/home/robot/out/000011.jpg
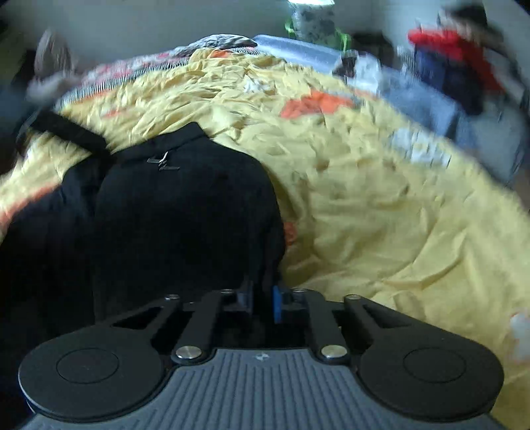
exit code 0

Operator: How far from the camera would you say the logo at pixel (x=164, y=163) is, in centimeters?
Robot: roughly 23.9 cm
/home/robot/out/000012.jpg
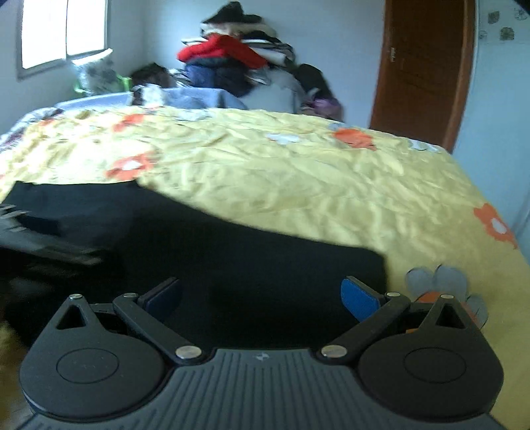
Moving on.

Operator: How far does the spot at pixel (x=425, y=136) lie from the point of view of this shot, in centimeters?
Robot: roughly 177.4 cm
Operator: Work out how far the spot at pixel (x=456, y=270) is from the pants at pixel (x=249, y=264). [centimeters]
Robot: roughly 19.7 cm
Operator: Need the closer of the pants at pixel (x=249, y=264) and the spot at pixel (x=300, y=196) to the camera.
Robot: the pants at pixel (x=249, y=264)
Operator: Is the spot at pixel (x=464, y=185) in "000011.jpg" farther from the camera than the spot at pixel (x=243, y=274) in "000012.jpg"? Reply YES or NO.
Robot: YES
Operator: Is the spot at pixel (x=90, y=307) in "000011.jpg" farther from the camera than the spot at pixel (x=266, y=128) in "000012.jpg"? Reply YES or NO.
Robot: NO
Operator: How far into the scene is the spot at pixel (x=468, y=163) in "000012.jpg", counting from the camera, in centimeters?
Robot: roughly 81.4 cm
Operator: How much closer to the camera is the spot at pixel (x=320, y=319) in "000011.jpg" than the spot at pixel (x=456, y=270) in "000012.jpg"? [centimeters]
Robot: 11.0 cm
